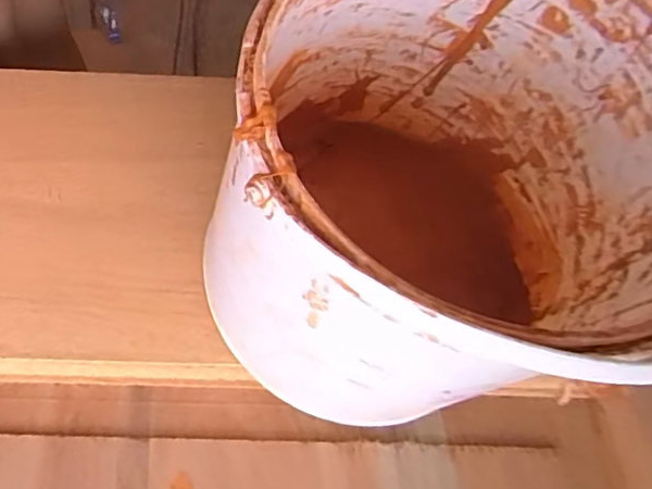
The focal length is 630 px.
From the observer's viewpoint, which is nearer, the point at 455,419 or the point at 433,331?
the point at 433,331

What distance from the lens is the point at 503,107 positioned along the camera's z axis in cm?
36.1

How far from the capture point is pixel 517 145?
0.37 m

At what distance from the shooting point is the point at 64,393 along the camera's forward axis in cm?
34.4

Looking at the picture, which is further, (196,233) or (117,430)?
(196,233)

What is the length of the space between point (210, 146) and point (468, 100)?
6.04 inches

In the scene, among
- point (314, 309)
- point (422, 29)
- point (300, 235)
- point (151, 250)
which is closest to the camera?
point (300, 235)

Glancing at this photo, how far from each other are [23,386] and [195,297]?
0.11 meters

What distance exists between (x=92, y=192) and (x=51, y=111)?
6.9 cm

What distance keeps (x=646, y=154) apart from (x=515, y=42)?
7.5 centimetres

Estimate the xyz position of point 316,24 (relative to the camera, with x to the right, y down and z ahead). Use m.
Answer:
(-0.006, -0.104, 0.297)

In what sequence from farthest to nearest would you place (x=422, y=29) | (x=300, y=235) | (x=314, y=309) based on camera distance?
(x=422, y=29), (x=314, y=309), (x=300, y=235)

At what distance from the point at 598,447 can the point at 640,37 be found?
23.4 centimetres

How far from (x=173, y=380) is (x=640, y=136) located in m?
0.26

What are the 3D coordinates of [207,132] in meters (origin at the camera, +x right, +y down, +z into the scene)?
(-0.079, -0.073, 0.403)

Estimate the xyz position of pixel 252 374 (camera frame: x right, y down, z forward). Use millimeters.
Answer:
(-44, 71, 361)

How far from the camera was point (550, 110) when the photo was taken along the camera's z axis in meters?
0.34

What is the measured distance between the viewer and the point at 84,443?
332mm

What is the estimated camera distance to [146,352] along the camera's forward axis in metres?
0.35

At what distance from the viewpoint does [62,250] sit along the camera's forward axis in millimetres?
361

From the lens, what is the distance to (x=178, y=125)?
1.321ft

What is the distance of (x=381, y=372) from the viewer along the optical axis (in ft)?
0.86

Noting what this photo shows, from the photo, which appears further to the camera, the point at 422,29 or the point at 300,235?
the point at 422,29
